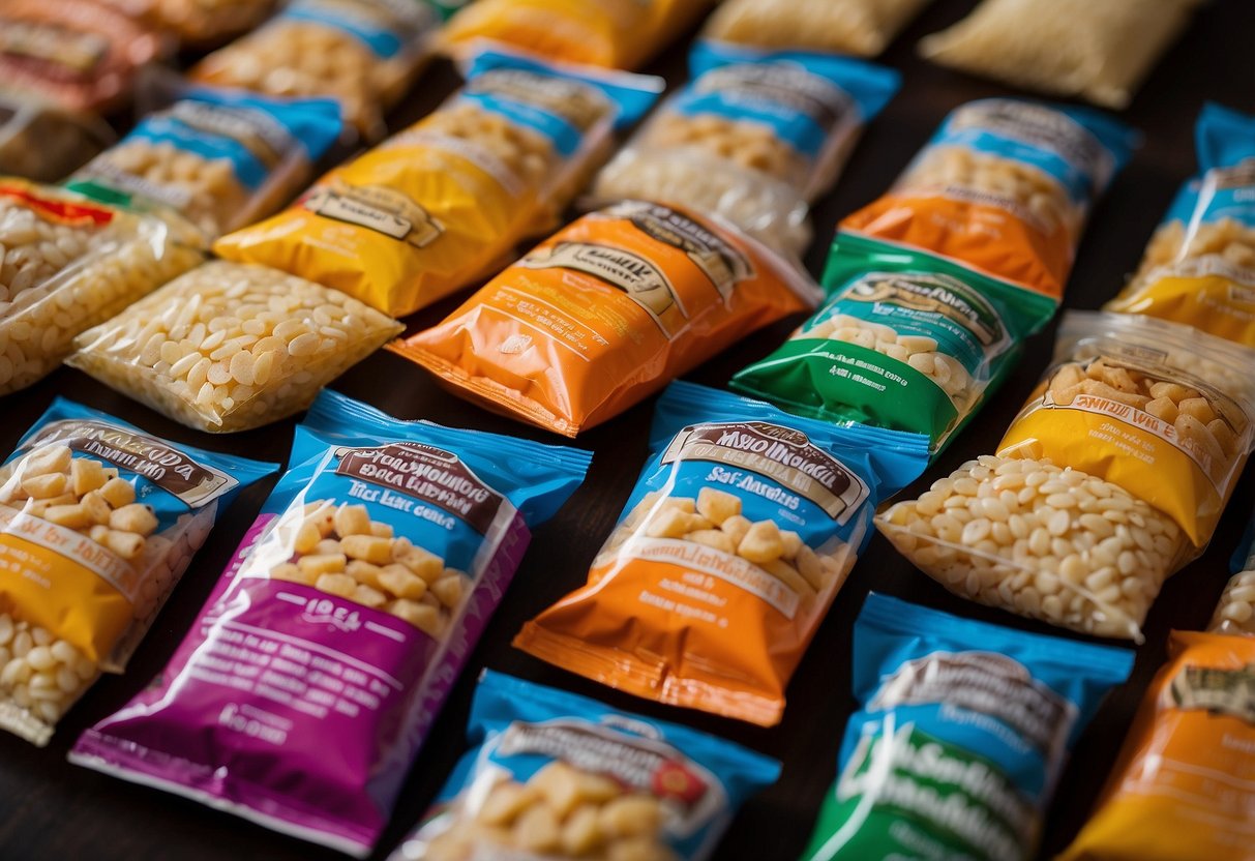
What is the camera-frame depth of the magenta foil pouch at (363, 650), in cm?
68.5
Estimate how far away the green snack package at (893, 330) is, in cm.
77.6
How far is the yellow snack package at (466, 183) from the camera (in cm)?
83.8
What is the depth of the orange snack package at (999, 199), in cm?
85.1
